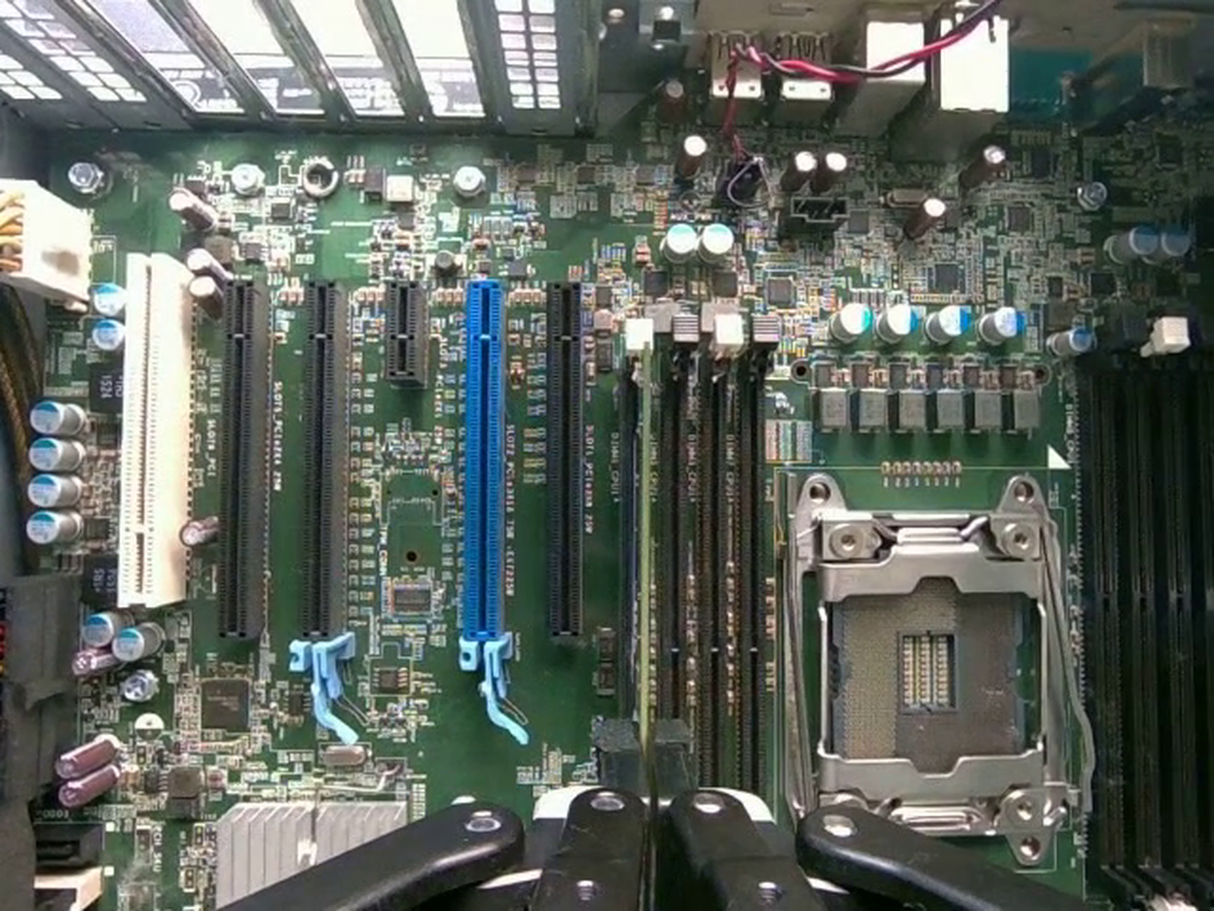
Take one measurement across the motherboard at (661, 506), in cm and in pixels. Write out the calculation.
Physical span: about 27.5 cm
Edge pixels: (42, 511), (1078, 503)
Apparent span = sqrt((1078 - 42)^2 + (511 - 503)^2) = 1036 px
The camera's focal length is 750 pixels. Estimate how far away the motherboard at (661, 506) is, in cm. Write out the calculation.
Distance from the camera = focal length * physical span / apparent span = 750 * 27.5 / 1036 = 19.9 cm
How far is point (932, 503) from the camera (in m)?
0.203
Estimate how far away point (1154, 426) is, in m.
0.204
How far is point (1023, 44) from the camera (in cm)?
19.1
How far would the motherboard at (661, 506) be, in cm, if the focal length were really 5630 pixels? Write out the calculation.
Distance from the camera = focal length * physical span / apparent span = 5630 * 27.5 / 1036 = 149.4 cm
